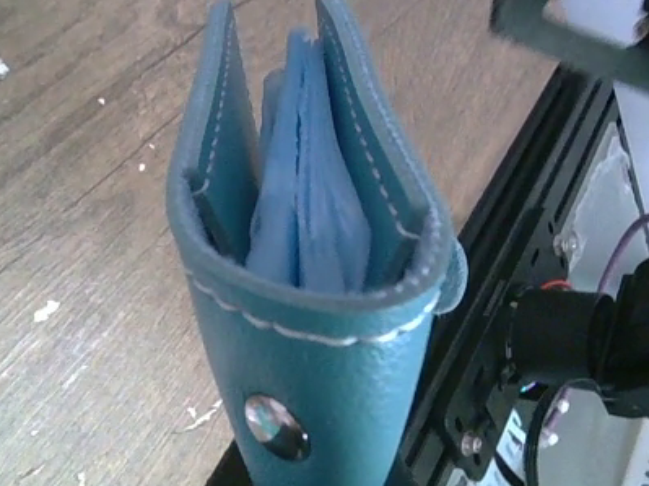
Depth reading at pixel (38, 98), in millimetres? Tell me briefly. -> Depth: 202 mm.
Work out how far pixel (327, 28) is from pixel (230, 199). (Unit: millimetres) Tell me briefly. -> About 32 mm.
Checking: how far is pixel (327, 28) from my camera right now, in millimetres? Tell me briefly. -> About 85 mm from the camera.
Let me know the depth of pixel (230, 199). (Unit: millimetres) Answer in a sentence. -> I'd estimate 66 mm.
Is the camera more than 80 mm away from pixel (623, 80)? Answer yes or no. -> yes
